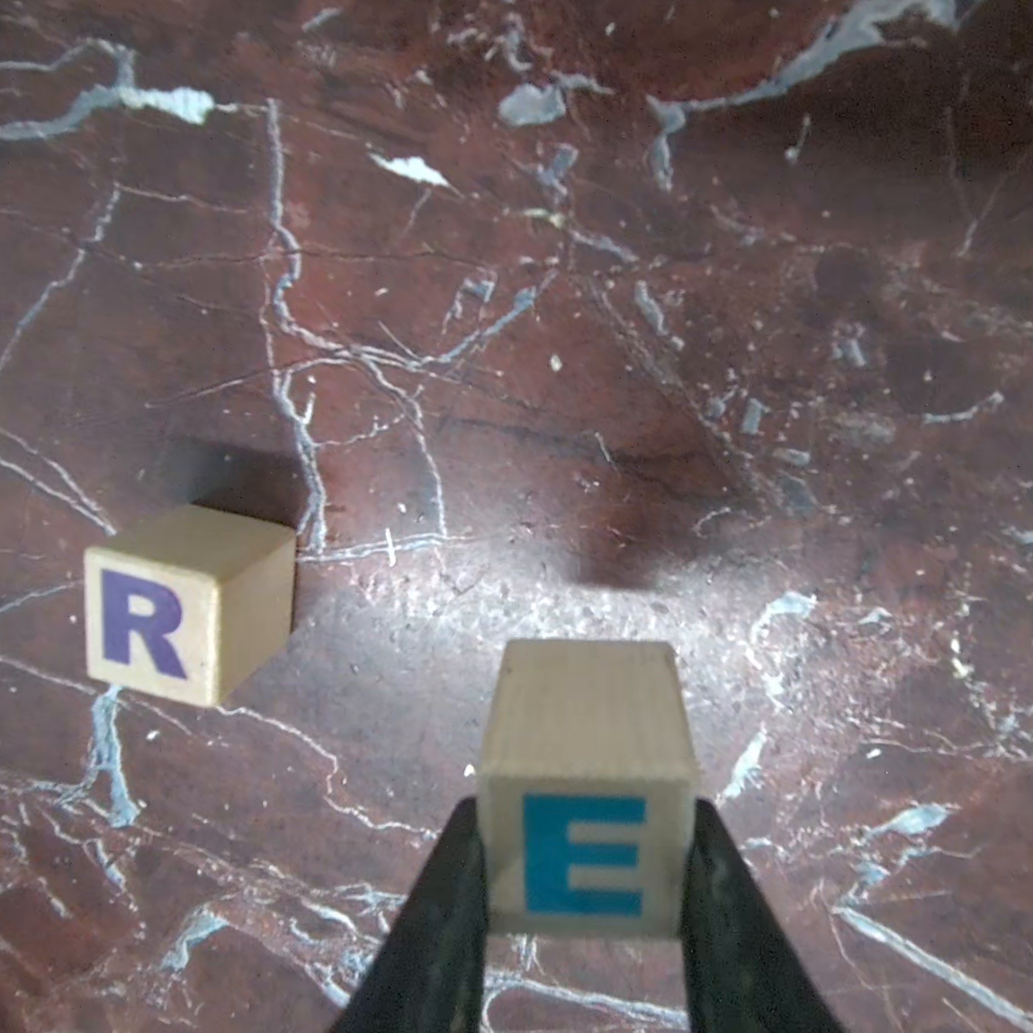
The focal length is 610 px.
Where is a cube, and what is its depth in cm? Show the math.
Pixel: (192, 580)
Edge pixels: (179, 700), (194, 505)
Span in pixels = sqrt((194 - 179)^2 + (700 - 505)^2) = 196 px
Real span: about 4.2 cm
Distance = focal length * real span / span in pixels = 610 * 4.2 / 196 = 13.1 cm
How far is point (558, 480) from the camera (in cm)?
14.0
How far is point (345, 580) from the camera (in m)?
0.152
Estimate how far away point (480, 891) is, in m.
0.084
